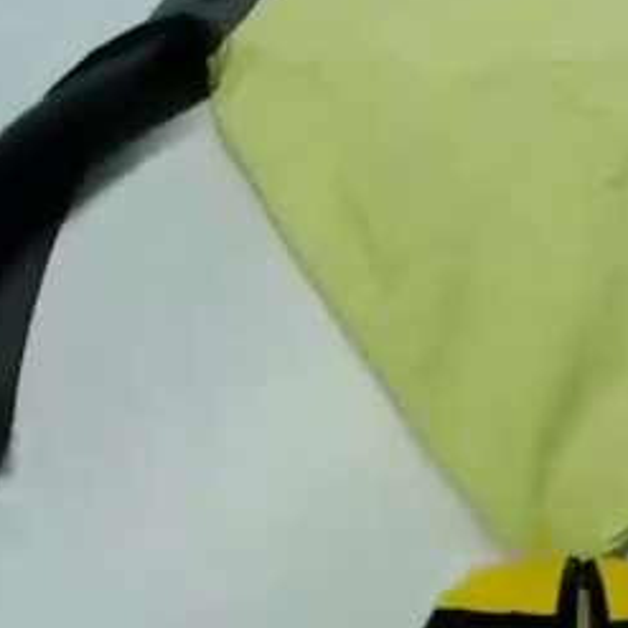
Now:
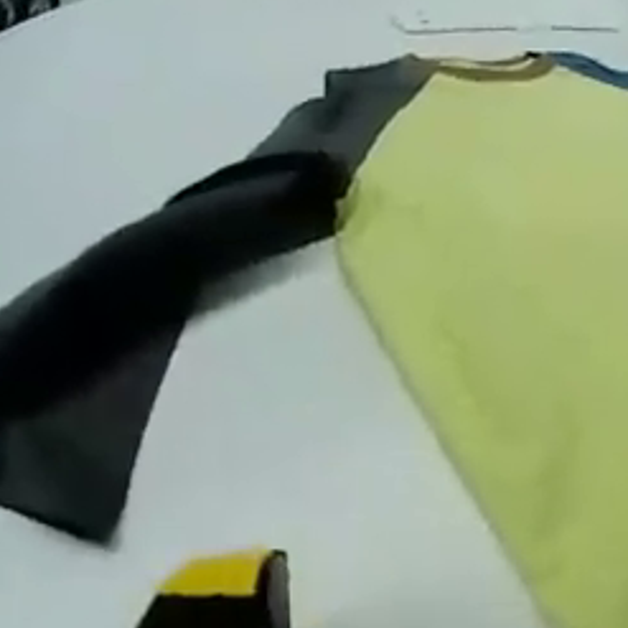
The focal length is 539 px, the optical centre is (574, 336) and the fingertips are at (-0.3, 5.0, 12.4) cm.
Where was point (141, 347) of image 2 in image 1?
[22, 255]
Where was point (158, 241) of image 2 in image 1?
[31, 133]
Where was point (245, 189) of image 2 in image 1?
[113, 65]
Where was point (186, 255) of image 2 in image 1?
[60, 144]
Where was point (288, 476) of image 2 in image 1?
[164, 355]
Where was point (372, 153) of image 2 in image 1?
[253, 14]
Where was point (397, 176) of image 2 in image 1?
[281, 34]
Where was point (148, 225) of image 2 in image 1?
[23, 121]
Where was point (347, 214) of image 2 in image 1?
[219, 73]
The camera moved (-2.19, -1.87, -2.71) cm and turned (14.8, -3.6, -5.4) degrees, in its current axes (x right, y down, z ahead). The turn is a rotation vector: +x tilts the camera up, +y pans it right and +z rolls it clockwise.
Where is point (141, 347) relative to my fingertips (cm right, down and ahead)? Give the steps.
Match in image 1: (22, 255)
Lens distortion: too large to triangulate
Depth by eye ≈ 16.2 cm
Right of the camera ≈ -17.2 cm
Down from the camera ≈ 0.4 cm
Offset = (right, down, depth) - fingertips = (-17.2, 0.4, 16.2) - (-0.3, 5.0, 12.4) = (-16.9, -4.6, 3.8) cm
If I closed now, would that point be between the fingertips? no
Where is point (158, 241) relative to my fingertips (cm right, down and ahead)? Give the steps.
Match in image 1: (31, 133)
Lens distortion: too large to triangulate
Depth by eye ≈ 15.7 cm
Right of the camera ≈ -15.8 cm
Down from the camera ≈ -3.6 cm
Offset = (right, down, depth) - fingertips = (-15.8, -3.6, 15.7) - (-0.3, 5.0, 12.4) = (-15.5, -8.6, 3.3) cm
If I closed now, would that point be between the fingertips? no
